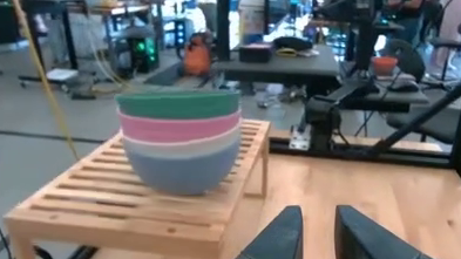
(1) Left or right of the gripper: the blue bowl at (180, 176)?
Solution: left
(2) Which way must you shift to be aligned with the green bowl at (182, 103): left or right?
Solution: left
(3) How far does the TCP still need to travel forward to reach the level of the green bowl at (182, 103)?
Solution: about 11.8 inches
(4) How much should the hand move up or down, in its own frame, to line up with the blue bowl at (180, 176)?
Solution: 4.5 inches down
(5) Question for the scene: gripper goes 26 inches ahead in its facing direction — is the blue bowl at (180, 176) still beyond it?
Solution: no
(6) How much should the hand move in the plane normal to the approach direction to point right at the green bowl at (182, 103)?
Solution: 4.7 inches left, then 1.1 inches down
